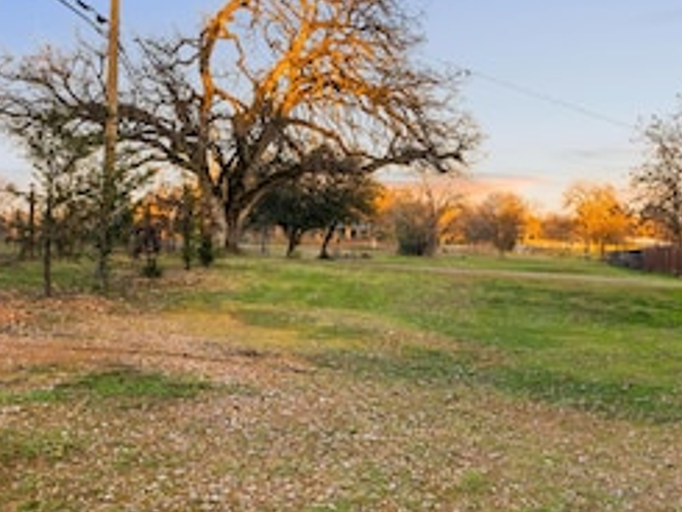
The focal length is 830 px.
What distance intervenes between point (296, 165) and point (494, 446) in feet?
72.6

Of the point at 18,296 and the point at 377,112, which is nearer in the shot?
the point at 18,296

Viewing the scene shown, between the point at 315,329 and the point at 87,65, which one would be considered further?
the point at 87,65

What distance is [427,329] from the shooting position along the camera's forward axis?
39.5ft

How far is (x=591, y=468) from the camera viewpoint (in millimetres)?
5087

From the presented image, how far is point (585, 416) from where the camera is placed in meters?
6.68

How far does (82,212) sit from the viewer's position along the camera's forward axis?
13.4m

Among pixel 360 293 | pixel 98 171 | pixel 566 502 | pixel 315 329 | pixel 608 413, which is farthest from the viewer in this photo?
pixel 360 293

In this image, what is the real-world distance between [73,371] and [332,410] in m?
2.32

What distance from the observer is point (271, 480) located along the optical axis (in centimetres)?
472

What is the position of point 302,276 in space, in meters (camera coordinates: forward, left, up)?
(18.58, 0.77, -0.45)

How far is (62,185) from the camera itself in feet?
42.4

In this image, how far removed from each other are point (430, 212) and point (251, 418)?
45000mm

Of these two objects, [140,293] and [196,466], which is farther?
[140,293]

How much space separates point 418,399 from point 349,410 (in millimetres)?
829

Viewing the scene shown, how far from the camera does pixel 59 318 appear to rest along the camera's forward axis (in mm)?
10666

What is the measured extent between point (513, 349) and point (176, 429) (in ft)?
19.5

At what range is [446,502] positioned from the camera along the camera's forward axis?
441 centimetres

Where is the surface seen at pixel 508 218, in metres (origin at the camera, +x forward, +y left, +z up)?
(60.06, -12.43, 2.77)

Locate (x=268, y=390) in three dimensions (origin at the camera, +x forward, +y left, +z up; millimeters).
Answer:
(7111, 563, -1116)

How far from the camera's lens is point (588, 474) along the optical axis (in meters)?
4.96

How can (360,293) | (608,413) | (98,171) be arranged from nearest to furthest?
(608,413) → (98,171) → (360,293)

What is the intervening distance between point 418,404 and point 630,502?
2.63 meters
